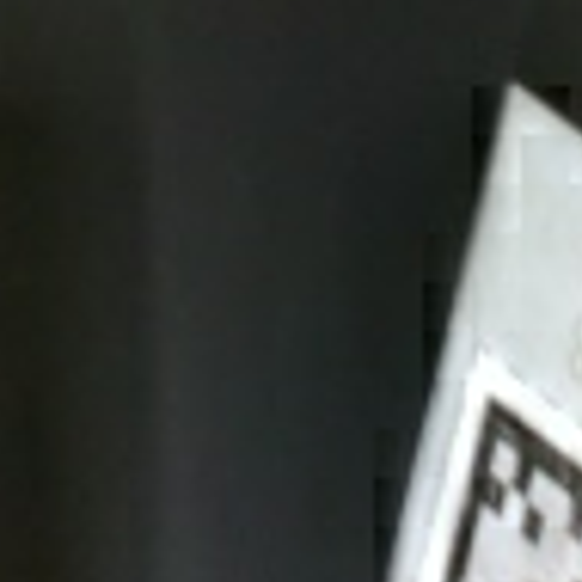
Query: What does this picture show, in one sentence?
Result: It shows a blurry close view of a tilted pale panel with a black-and-white pattern, set against a dark background.
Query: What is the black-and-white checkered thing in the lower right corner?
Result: Part of a printed square marker pattern
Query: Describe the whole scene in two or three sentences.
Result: A blurry, dark grey to black background fills most of the view. On the right, a pale, tilted flat object with a pointed upper corner comes into the frame. Near the bottom right it carries a white-bordered black pattern with small light and dark squares.
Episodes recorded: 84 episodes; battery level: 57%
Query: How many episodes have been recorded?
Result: 84 episodes have been recorded.
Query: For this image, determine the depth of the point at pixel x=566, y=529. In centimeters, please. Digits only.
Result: 11.4
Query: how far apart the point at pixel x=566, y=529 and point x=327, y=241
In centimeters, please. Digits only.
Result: 4.9
